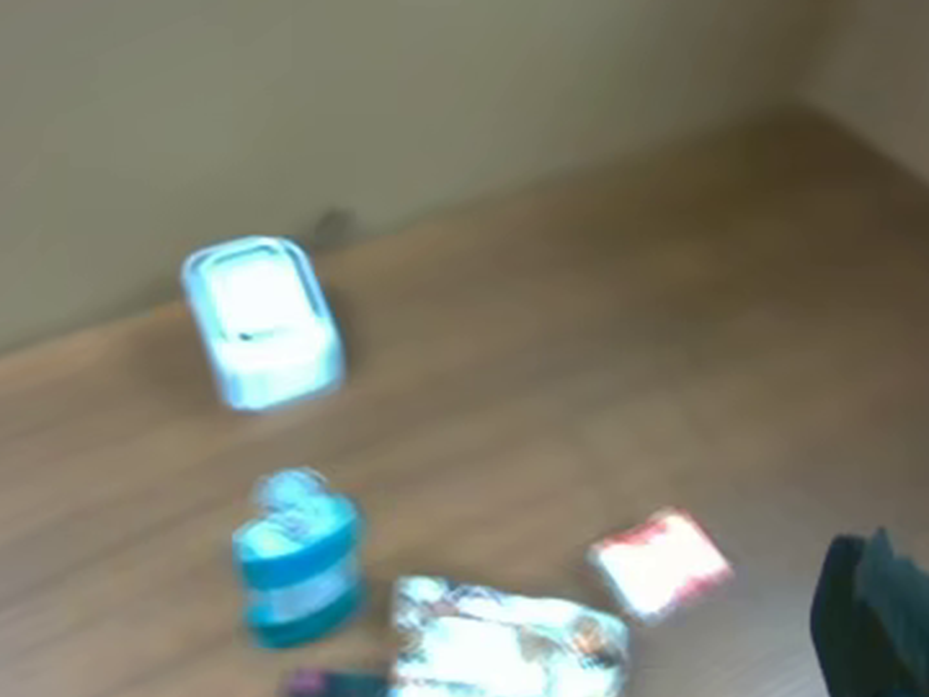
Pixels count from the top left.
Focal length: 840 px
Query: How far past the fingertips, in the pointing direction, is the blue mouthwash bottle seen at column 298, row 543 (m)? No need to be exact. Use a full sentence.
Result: Measured along the approach axis, the fingertips are short of the blue mouthwash bottle seen at column 298, row 543 by 0.30 meters.
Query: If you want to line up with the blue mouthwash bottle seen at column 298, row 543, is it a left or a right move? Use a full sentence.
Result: From the hand's current position, the blue mouthwash bottle seen at column 298, row 543 is to the left.
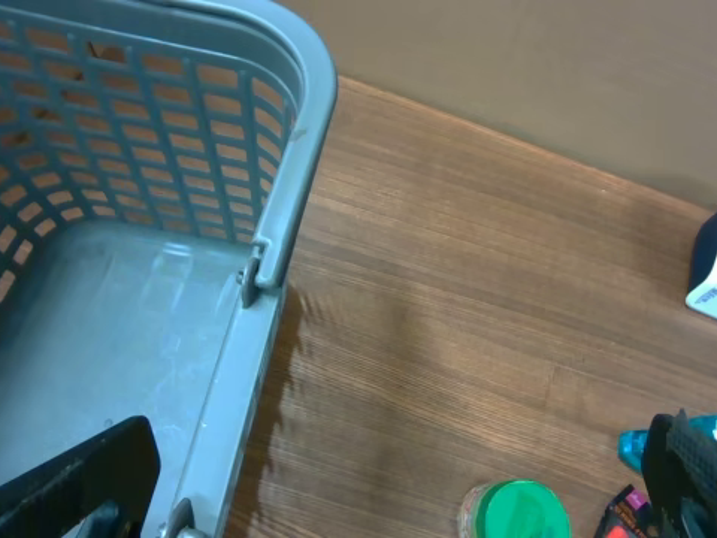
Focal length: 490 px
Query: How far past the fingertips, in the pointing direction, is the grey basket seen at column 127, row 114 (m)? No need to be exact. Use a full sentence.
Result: Measured along the approach axis, the fingertips are short of the grey basket seen at column 127, row 114 by 0.29 meters.
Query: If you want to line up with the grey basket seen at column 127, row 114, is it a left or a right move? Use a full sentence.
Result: From the hand's current position, the grey basket seen at column 127, row 114 is to the left.
